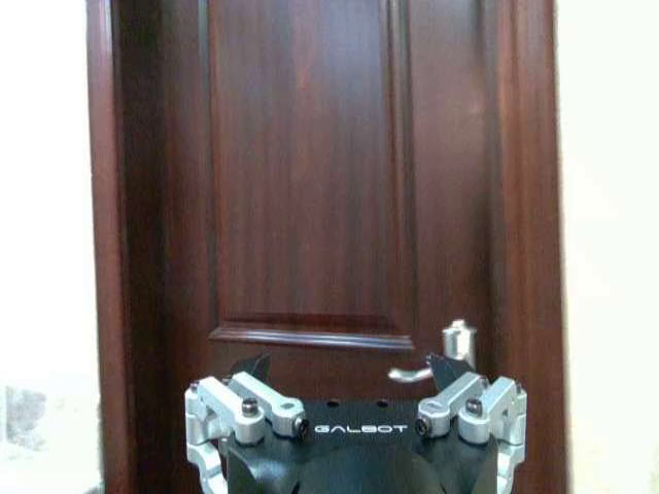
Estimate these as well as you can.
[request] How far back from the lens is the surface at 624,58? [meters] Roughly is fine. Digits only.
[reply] 0.37
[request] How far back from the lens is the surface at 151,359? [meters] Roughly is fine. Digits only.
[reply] 0.73
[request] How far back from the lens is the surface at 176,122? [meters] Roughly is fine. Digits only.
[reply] 0.76
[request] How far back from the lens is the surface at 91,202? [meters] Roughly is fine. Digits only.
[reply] 0.76
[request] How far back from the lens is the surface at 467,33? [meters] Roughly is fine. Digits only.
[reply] 0.53
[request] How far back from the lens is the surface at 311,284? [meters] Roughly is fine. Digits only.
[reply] 0.64
